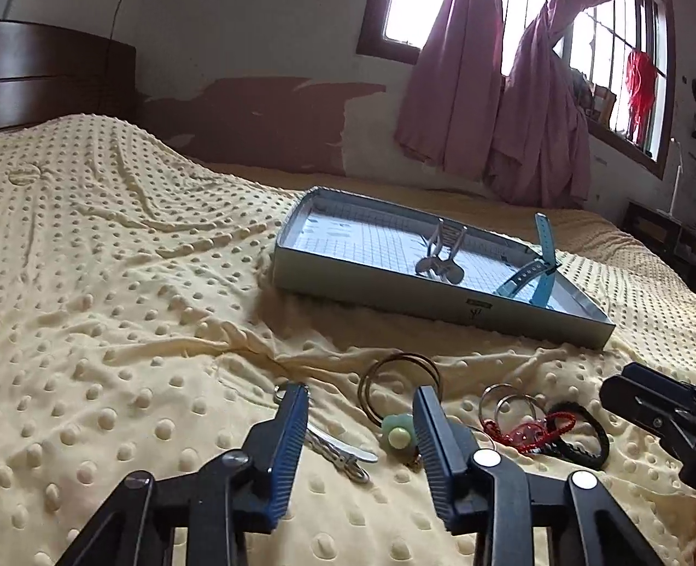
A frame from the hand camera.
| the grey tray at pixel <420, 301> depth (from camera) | 254 mm |
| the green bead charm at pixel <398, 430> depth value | 159 mm |
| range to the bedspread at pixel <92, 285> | 213 mm |
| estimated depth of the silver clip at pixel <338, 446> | 146 mm |
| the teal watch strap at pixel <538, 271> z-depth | 270 mm |
